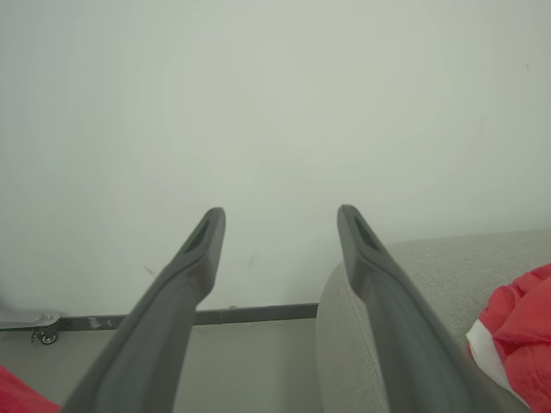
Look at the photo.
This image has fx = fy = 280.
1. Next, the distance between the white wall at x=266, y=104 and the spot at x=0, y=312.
roughly 93.7 centimeters
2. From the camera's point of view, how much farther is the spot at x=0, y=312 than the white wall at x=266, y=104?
roughly 17.2 centimeters
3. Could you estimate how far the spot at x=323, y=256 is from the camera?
roughly 72.8 centimeters
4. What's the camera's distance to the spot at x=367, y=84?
roughly 56.7 centimeters
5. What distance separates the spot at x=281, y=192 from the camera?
roughly 65.9 centimeters
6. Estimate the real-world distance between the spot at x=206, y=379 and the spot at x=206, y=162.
roughly 49.5 centimeters
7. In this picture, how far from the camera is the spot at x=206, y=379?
roughly 64.1 centimeters
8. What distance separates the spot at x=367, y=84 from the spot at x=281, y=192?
roughly 28.5 centimeters
